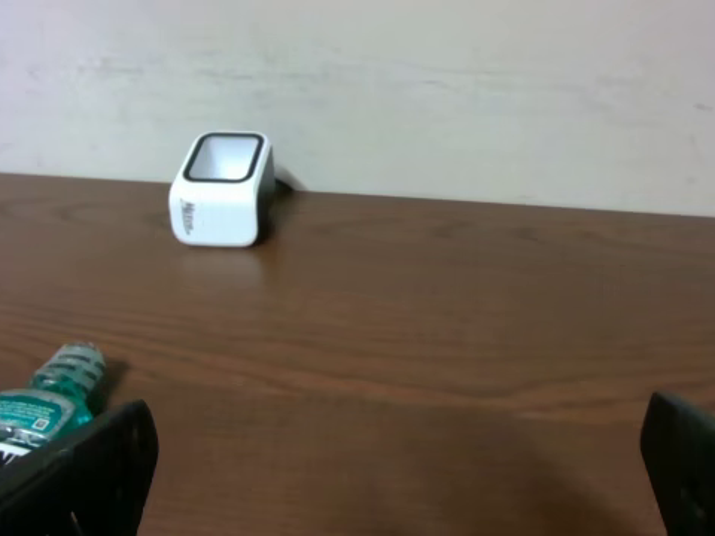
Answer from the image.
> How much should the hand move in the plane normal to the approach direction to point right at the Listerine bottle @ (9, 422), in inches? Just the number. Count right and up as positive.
[-7.6, -4.0]
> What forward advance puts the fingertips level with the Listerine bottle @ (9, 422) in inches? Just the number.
4.5
